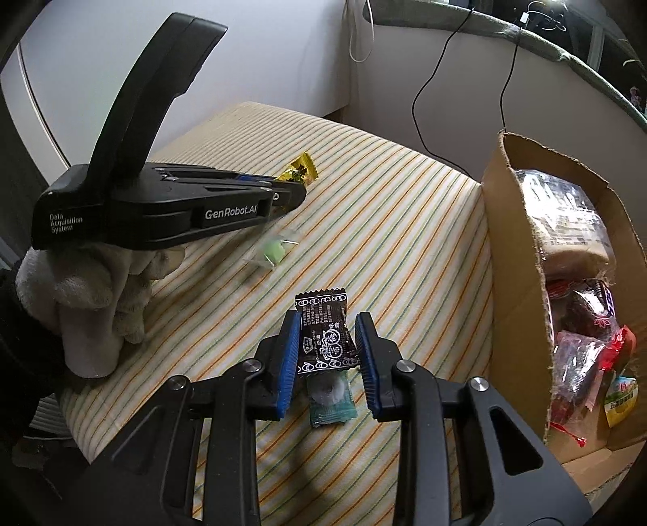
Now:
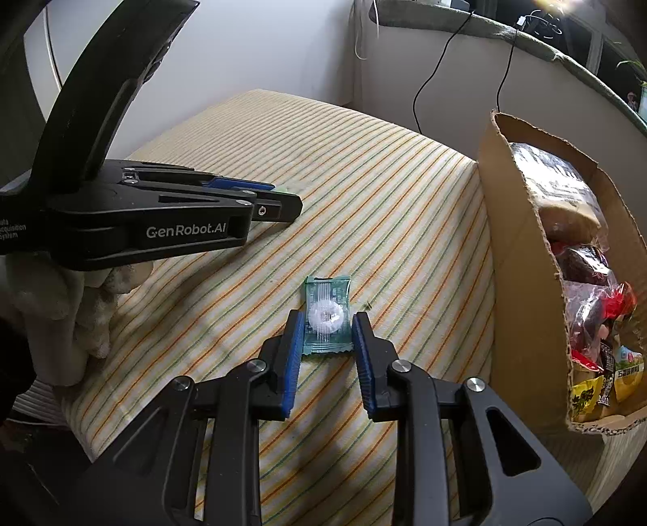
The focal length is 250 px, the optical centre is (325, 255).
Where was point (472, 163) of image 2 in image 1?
[476, 186]
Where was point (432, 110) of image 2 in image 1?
[432, 114]
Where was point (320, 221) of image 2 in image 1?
[316, 271]
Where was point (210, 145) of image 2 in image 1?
hidden
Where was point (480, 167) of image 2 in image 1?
[485, 192]
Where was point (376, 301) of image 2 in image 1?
hidden
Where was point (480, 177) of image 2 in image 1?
[485, 205]
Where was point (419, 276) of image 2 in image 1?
[417, 329]
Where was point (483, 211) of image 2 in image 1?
[487, 246]
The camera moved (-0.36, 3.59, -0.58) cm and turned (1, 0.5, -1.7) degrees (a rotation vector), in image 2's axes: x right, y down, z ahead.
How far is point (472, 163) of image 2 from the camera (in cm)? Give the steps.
Same point in image 1: (476, 186)
Lens distortion: too large to triangulate
Depth by eye ≈ 21.3 cm
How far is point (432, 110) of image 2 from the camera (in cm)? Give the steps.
Same point in image 1: (432, 114)
Lens distortion: too large to triangulate
Depth by eye ≈ 45.2 cm
